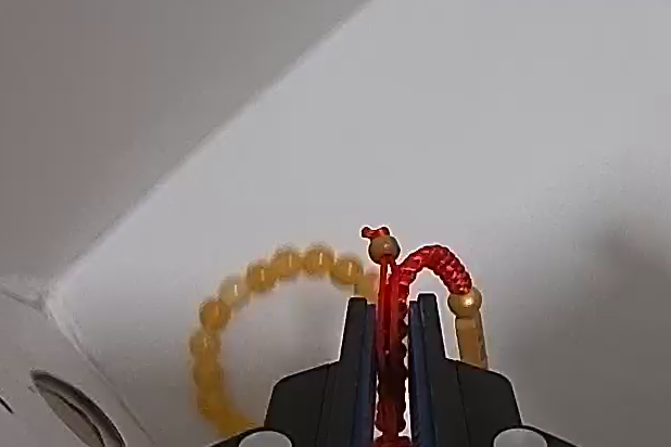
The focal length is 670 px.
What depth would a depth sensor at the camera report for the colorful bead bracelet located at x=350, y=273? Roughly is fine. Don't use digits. Twenty-one centimetres
